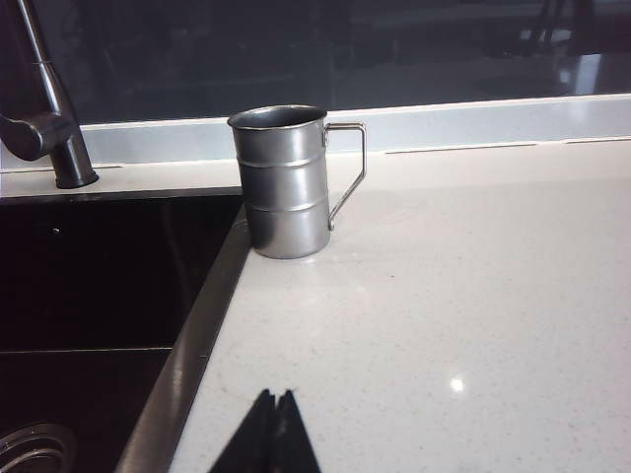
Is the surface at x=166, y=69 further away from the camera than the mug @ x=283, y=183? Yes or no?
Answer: yes
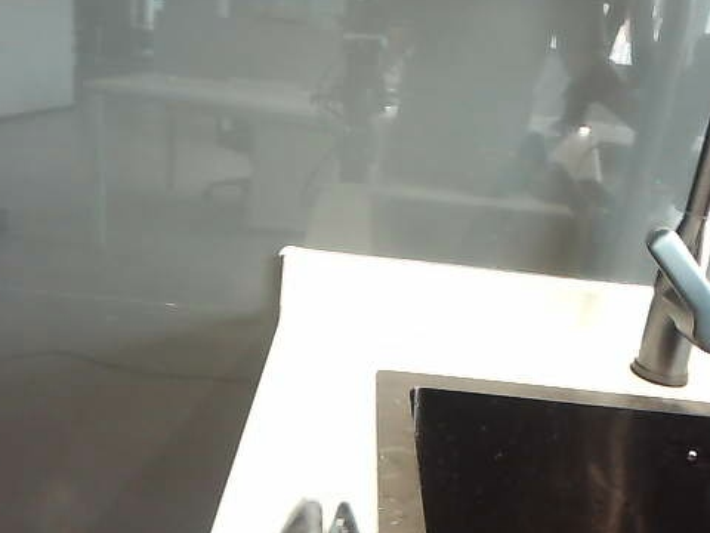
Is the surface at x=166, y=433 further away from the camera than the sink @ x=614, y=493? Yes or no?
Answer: yes
